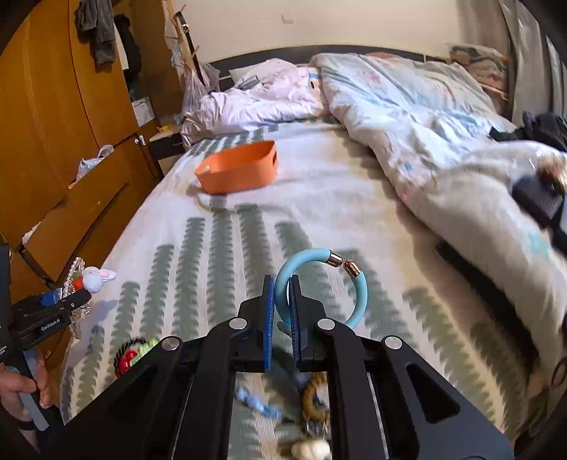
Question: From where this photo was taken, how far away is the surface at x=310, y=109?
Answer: Estimated at 34.1in.

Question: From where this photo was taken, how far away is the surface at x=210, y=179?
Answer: Estimated at 19.2in.

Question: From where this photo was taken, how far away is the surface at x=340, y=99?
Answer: Estimated at 30.7in.

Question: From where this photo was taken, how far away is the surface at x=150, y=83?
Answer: Estimated at 51.7in.

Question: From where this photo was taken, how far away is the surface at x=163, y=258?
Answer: Estimated at 14.8in.

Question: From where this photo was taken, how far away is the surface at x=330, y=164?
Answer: Estimated at 20.6in.

